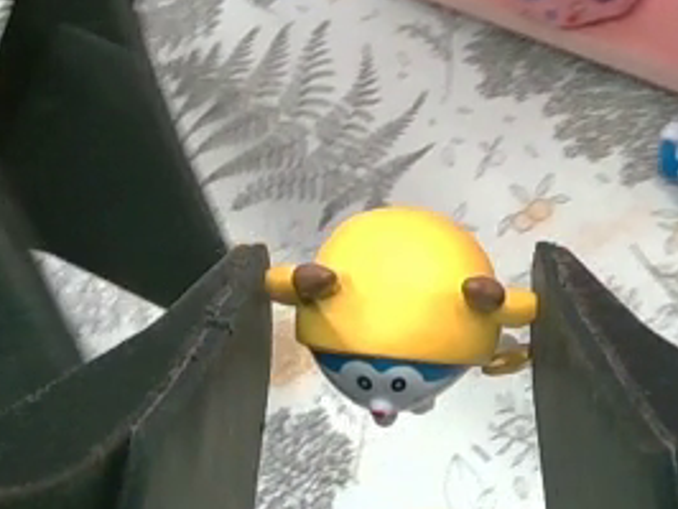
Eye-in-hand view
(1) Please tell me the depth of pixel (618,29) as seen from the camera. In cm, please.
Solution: 38.5 cm
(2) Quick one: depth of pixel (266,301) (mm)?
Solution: 131 mm
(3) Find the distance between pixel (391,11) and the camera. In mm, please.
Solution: 469 mm
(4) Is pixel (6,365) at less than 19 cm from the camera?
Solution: Yes
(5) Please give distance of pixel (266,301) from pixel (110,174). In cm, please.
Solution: 11.3 cm
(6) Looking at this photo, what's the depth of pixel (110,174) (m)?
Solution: 0.233 m
